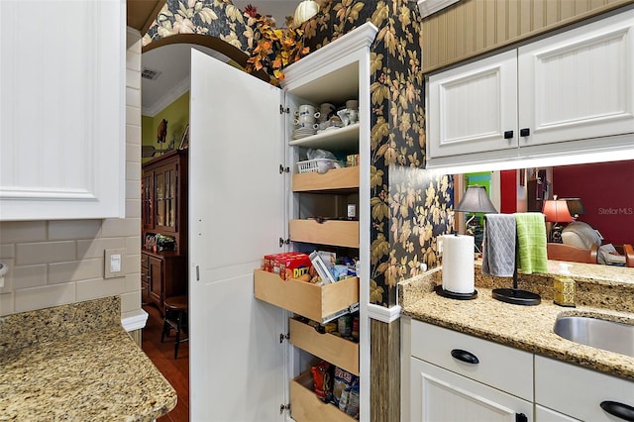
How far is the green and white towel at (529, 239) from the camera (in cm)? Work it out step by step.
Edges: (530, 212), (533, 273)
Physical span ≈ 30.0 cm
Span in the image = √((533 − 530)² + (273 − 212)²) = 61 px
Focal length ≈ 300 px
Depth = focal length × physical span / span in the image = 300 × 30.0 / 61 = 147.5 cm
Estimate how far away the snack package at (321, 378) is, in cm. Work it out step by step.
Edges: (322, 361), (323, 401)
Physical span ≈ 24.0 cm
Span in the image = √((323 − 322)² + (401 − 361)²) = 40 px
Depth = focal length × physical span / span in the image = 300 × 24.0 / 40 = 180.0 cm
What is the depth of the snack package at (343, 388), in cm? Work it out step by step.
Edges: (343, 369), (343, 410)
Physical span ≈ 23.1 cm
Span in the image = 410 − 369 = 41 px
Depth = focal length × physical span / span in the image = 300 × 23.1 / 41 = 169.0 cm
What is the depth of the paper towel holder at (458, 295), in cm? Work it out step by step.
Edges: (434, 290), (477, 296)
Physical span ≈ 22.0 cm
Span in the image = √((477 − 434)² + (296 − 290)²) = 43 px
Depth = focal length × physical span / span in the image = 300 × 22.0 / 43 = 153.5 cm
